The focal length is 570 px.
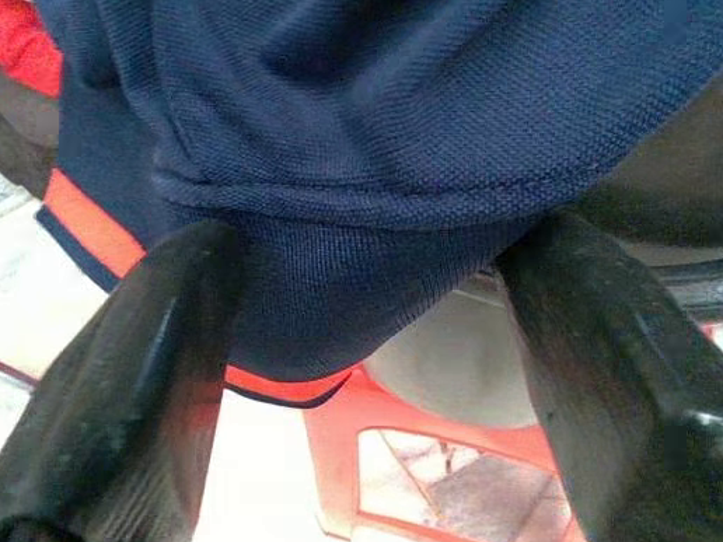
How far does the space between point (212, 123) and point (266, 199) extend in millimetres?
17

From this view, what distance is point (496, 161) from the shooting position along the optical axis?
7.6cm

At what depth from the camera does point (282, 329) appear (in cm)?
11.2

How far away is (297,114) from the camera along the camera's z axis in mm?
89

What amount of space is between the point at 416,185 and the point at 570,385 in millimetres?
33

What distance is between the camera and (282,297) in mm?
104

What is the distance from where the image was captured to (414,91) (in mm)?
78

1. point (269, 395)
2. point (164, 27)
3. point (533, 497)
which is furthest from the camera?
point (533, 497)

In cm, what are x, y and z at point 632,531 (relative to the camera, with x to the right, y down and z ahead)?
(3.0, 2.9, 6.5)

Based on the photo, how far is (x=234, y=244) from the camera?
0.307ft

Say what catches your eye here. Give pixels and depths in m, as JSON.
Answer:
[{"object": "garment", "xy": [414, 100], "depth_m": 0.078}]

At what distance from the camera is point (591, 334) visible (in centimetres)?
6.9

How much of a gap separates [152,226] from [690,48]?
0.336 ft

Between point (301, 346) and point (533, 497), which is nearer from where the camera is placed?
point (301, 346)

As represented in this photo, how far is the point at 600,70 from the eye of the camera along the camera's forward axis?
0.237 ft

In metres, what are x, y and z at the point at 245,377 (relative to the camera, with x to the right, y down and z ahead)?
(-0.028, 0.026, 0.136)

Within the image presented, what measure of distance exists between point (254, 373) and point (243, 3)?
8.0 cm

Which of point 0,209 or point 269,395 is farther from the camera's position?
point 0,209
